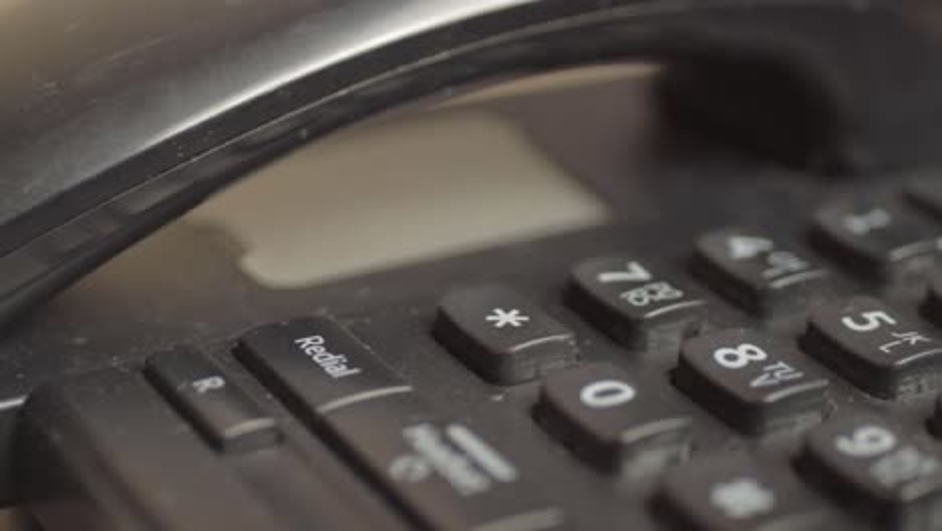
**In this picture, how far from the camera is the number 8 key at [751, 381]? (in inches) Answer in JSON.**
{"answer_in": 8.1}

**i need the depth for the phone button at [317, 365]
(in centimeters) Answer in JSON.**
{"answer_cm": 21.0}

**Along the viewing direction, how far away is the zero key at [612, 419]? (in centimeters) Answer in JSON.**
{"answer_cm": 20.0}

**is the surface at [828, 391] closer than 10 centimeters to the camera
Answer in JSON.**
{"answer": false}

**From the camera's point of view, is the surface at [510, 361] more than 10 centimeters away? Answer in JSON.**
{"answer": true}

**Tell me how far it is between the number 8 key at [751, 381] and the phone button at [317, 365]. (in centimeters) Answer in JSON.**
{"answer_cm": 3.8}

